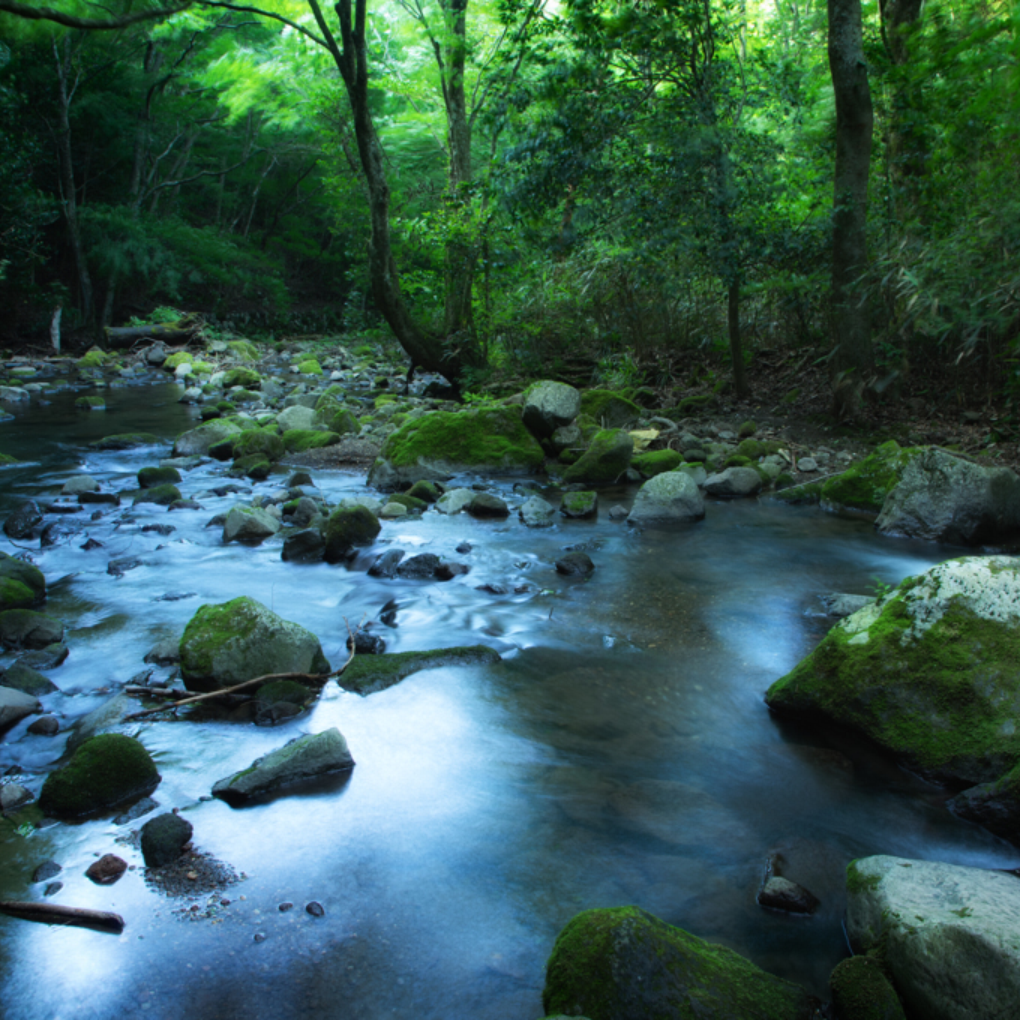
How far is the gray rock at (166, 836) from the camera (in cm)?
293.4
